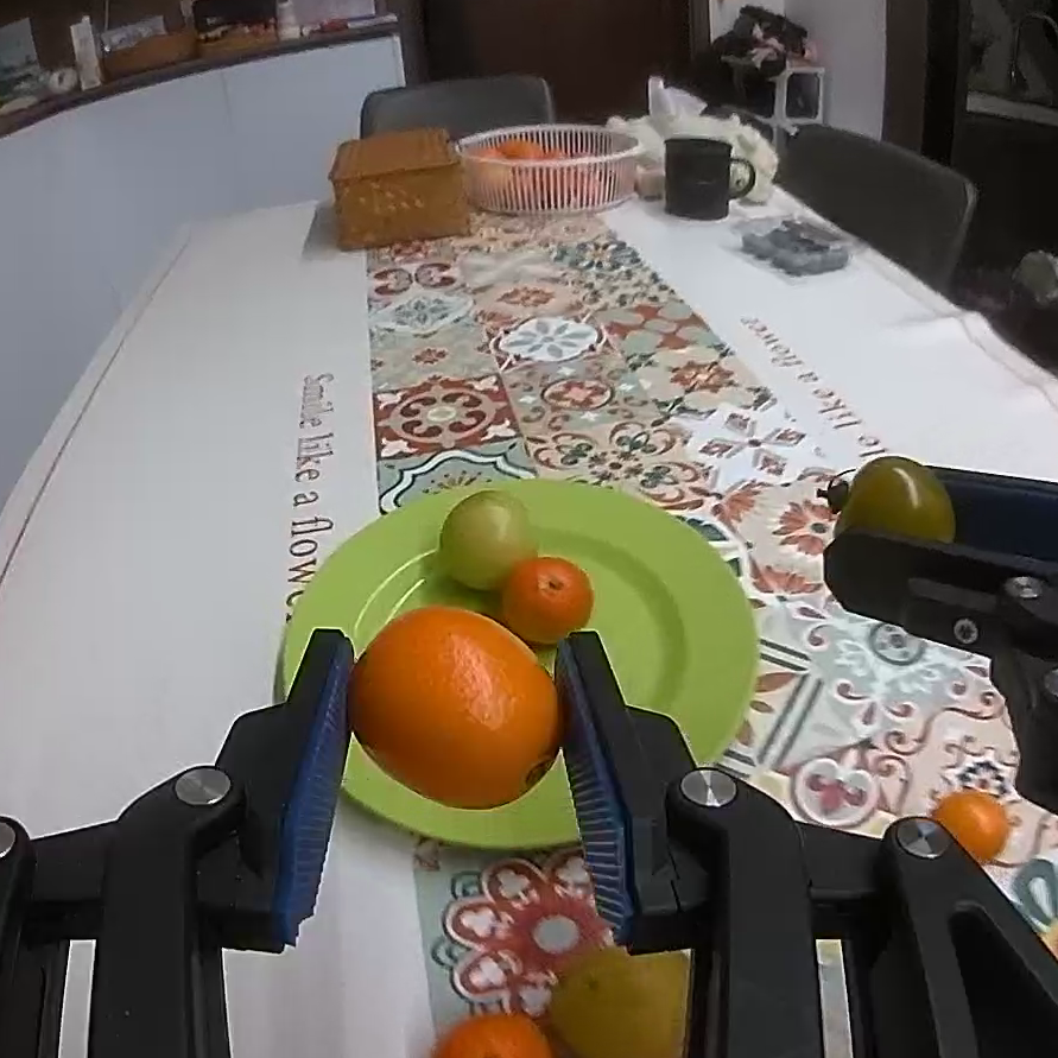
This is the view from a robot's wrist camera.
**Tell me the width of the pale green fruit at (487, 537) in the real world.
A: 52mm
B: 24mm**
A

**Is the wicker box nearer the camera than the green plate, or is it the reverse?
A: the green plate
B: the wicker box**
A

**Which of the small orange and the yellow-green fruit at (623, 1008) is at the front, depth-wise?
A: the small orange
B: the yellow-green fruit**
B

**Okay, the black mug versus the pale green fruit at (487, 537): which one's closer to the camera?
A: the pale green fruit
B: the black mug**
A

